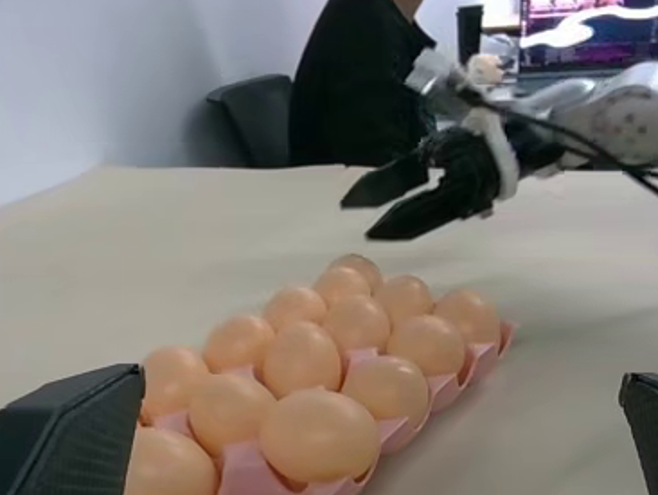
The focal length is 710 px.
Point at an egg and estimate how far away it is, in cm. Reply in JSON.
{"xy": [320, 434], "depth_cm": 26.3}
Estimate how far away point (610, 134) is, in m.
0.409
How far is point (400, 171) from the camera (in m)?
0.466
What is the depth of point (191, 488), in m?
0.260
